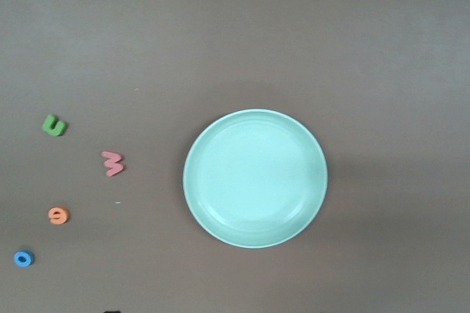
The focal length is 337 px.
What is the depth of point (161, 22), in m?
0.42
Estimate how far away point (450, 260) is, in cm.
54.4
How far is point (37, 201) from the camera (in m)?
0.49
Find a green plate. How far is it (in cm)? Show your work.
Position in the image: (254, 178)
Edges: (182, 179), (327, 179)
Span in the image = 327 - 182 = 145 px
True span ~ 20.0 cm
Depth = focal length * true span / span in the image = 337 * 20.0 / 145 = 46.5 cm
